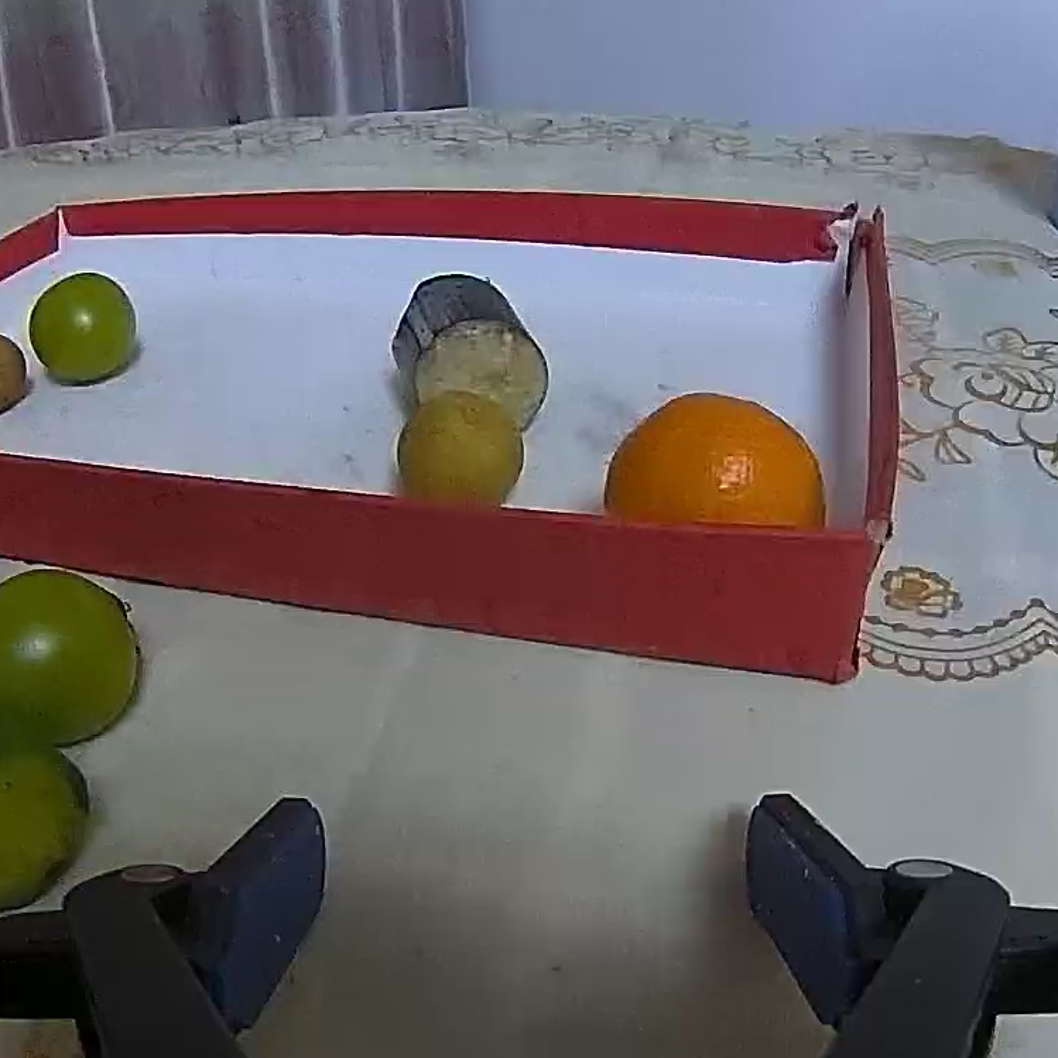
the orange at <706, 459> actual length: 4.0 centimeters
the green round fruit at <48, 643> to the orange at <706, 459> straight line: 12.6 centimeters
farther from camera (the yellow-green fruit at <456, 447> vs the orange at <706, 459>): the yellow-green fruit
